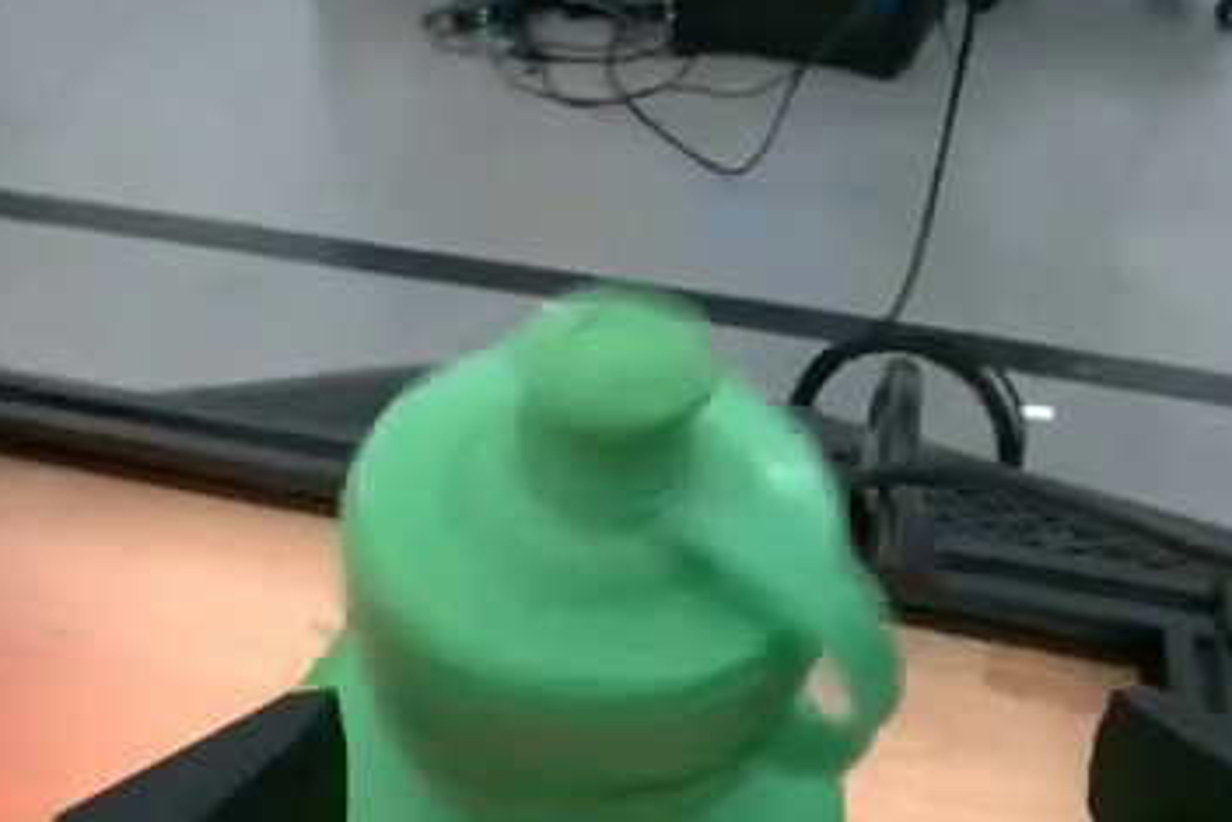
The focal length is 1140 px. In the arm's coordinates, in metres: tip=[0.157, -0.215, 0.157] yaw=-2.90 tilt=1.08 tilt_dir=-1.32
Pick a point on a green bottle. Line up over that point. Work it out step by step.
Green bottle: at (610, 585)
Spot straight below the gripper: (709, 771)
Gap right in the image ≈ -0.009 m
Gap up in the image ≈ 0.014 m
Image right, in the arm's axes = (cos(yaw), sin(yaw)) = (cos(-2.90), sin(-2.90)) = (-0.971, -0.239)
Image up, in the arm's axes = (-sin(yaw), cos(yaw)) = (0.239, -0.971)
Move = gap right * image right + gap up * image up = -0.009 * (-0.971, -0.239) + 0.014 * (0.239, -0.971) = (0.012, -0.011) m
Goal = tip + move = (0.157, -0.215) + (0.012, -0.011) = (0.169, -0.226) m
Distance to move = sqrt(0.012^2 + (-0.011)^2) = 0.016 m
Already lined up (within 0.02 m)? 0.016 < 0.02, so yes
